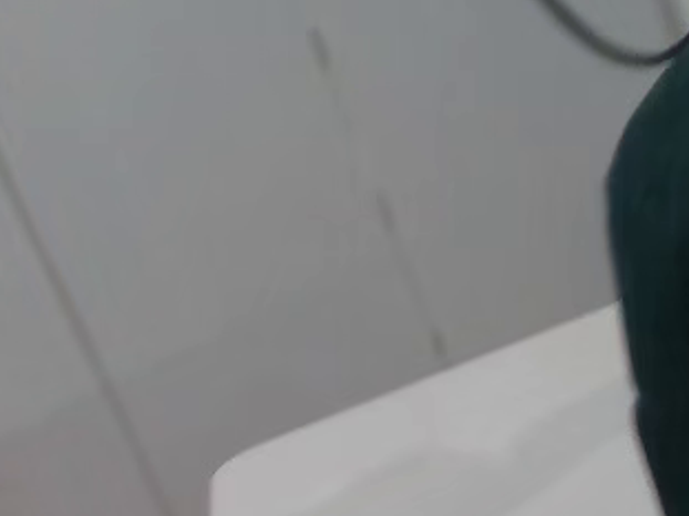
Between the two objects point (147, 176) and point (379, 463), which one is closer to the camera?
point (379, 463)

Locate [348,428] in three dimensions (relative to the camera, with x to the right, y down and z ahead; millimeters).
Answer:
(2, 92, 725)

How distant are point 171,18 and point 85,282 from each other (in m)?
0.293

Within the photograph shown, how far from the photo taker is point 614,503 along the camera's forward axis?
51.8cm

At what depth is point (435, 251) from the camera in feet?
4.633

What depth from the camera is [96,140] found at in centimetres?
140.3

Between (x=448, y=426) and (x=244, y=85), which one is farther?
(x=244, y=85)

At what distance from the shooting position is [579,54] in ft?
4.411

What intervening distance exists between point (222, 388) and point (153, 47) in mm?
368

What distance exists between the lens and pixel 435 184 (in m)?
1.393

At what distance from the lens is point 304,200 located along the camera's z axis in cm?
140.6

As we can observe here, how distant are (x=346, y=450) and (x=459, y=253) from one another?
0.735 m

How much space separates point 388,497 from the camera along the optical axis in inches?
23.90

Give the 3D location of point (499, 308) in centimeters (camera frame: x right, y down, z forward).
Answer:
(16.6, 5.5, 142.4)

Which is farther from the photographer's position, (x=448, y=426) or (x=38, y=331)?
(x=38, y=331)

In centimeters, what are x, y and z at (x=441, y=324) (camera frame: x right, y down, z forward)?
(10.4, 7.1, 143.4)

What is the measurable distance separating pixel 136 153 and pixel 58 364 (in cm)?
24.7

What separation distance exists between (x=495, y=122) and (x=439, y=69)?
3.09 inches

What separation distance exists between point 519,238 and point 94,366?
47.5 cm

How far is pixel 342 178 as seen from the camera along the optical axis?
4.587 feet

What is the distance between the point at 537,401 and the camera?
668 mm
